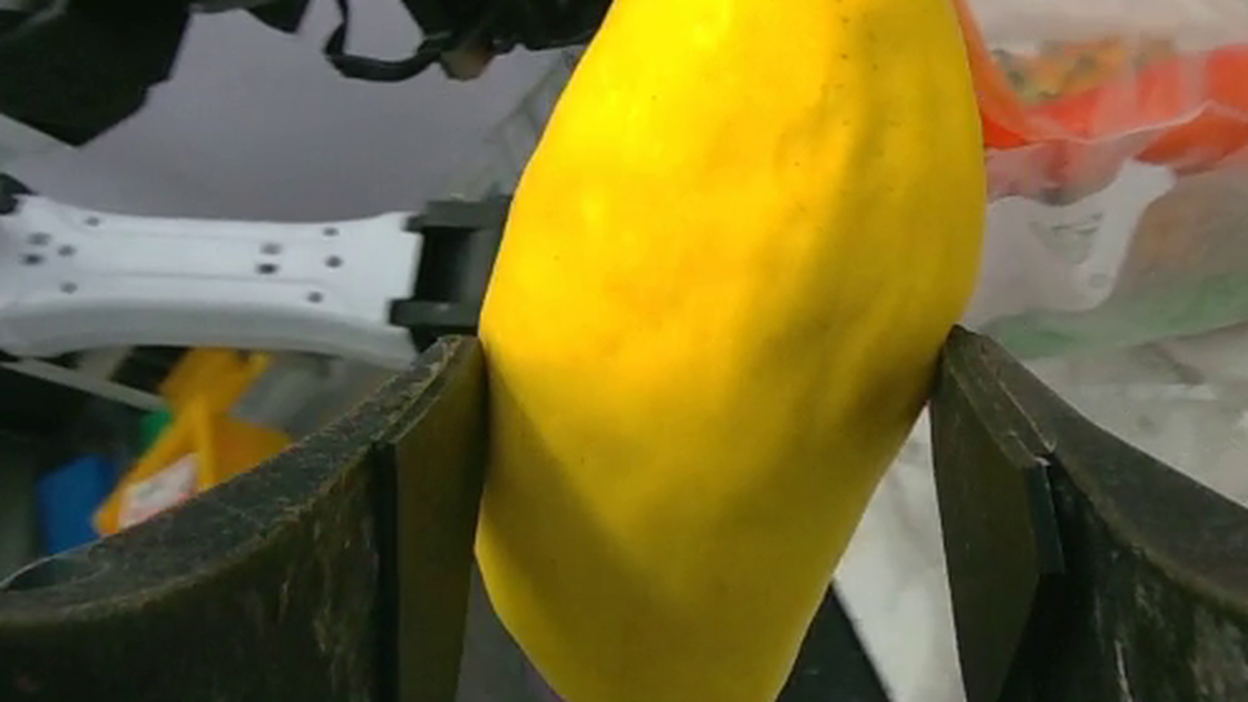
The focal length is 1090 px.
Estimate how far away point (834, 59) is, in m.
0.127
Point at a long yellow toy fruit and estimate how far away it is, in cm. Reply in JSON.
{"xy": [735, 262], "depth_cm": 12.6}
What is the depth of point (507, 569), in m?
0.142
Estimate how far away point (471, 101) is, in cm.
79.7
